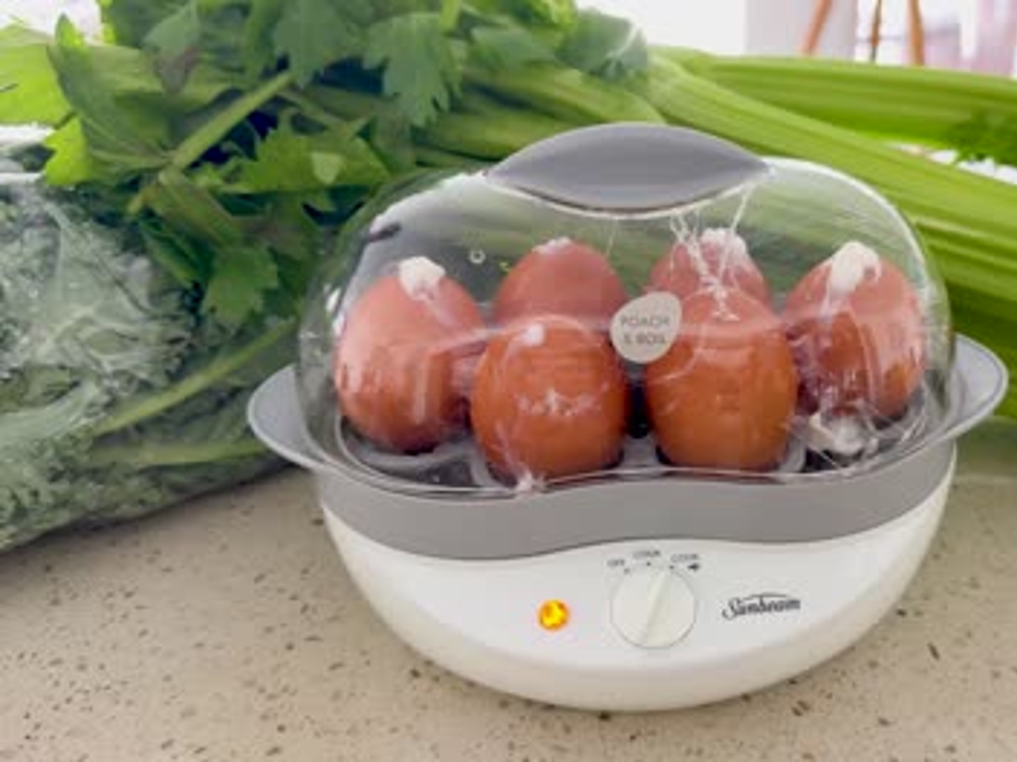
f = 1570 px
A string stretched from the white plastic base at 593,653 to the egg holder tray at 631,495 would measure 4 centimetres.
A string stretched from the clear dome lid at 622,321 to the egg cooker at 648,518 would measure 6 centimetres.
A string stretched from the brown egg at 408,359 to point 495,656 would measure 9 centimetres.
